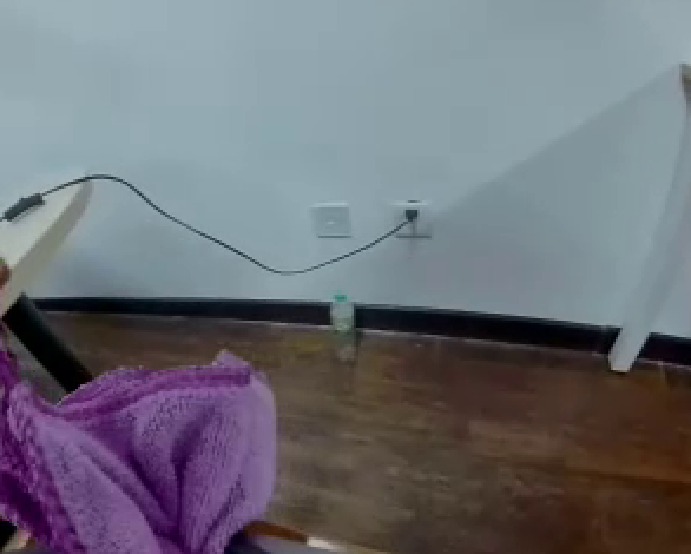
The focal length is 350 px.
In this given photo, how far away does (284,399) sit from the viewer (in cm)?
92.2

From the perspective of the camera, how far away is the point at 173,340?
1.112 meters

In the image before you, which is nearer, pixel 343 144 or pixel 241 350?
pixel 343 144

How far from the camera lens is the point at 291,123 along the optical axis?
781 mm

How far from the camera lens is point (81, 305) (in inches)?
49.73

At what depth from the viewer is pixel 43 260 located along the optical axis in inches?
10.16

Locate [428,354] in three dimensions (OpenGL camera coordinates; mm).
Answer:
(233, -205, -1020)

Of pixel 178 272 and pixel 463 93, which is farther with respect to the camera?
pixel 178 272

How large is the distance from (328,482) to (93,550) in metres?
0.809

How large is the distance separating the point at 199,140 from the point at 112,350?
0.850m

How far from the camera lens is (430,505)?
2.310 feet

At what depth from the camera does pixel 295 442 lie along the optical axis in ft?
2.702

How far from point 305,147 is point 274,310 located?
51.2cm

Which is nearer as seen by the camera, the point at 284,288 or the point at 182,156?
the point at 182,156

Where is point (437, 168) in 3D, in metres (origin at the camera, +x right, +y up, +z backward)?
(0.197, 0.224, -0.796)

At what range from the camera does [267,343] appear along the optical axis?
1079 millimetres

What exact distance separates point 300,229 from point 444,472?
0.674 m
